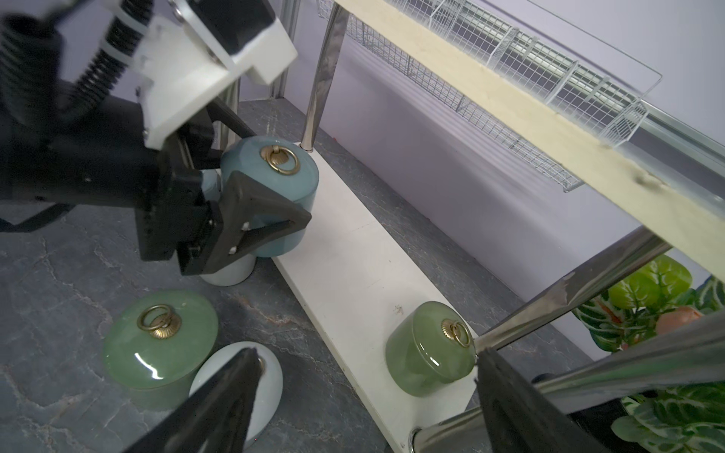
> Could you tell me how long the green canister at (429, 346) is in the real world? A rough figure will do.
Best guess, 100 mm.
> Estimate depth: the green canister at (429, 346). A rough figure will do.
Looks like 256 mm.
